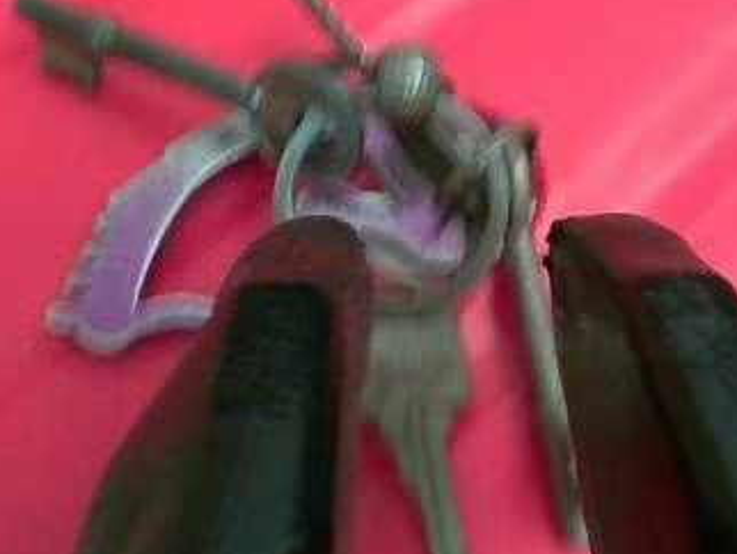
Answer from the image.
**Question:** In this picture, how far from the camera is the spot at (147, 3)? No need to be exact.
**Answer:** 0.16m

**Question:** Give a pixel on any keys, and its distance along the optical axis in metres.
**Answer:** (374, 184), 0.15m

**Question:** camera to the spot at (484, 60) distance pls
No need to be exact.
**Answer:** 0.15m

